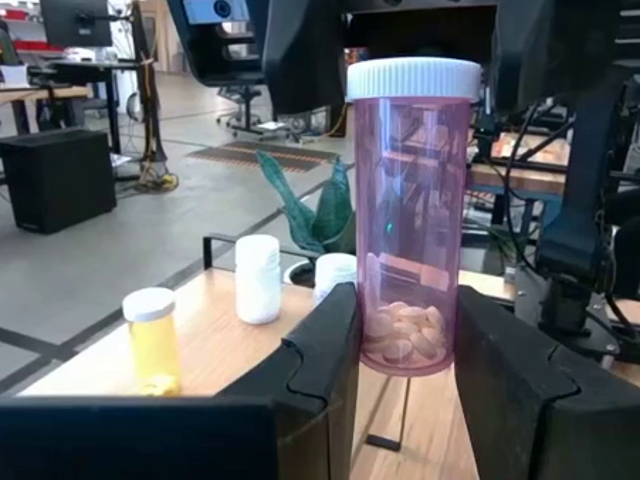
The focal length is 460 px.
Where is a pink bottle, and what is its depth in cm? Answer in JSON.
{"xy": [407, 239], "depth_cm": 9.2}
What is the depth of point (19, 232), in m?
2.92
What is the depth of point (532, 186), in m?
1.54
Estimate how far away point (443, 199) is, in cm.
9.1
